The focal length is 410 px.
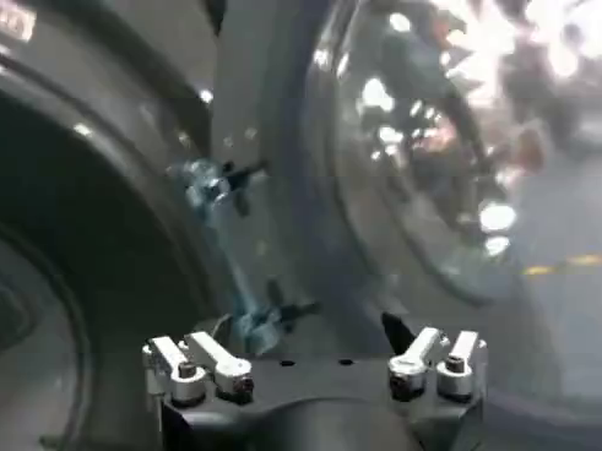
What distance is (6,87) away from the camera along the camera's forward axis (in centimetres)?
25.8

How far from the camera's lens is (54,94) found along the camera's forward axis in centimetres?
27.4

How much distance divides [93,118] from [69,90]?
24 millimetres

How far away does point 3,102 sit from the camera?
261 millimetres

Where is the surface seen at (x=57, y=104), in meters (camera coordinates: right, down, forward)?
(-0.169, -0.083, 0.276)

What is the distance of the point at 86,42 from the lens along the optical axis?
0.941 feet

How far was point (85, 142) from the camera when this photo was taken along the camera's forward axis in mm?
288

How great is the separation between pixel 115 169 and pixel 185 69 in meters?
0.100

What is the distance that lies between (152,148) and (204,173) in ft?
0.144

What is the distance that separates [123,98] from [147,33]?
0.178 feet

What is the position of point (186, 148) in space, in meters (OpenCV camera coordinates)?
(-0.093, -0.063, 0.330)

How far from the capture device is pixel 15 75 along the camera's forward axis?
0.853ft

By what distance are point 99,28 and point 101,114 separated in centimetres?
6.1

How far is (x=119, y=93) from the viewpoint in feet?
0.992

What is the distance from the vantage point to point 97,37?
0.951ft

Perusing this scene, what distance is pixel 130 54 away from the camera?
0.995 ft

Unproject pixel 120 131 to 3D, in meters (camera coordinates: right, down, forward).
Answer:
(-0.136, -0.071, 0.302)
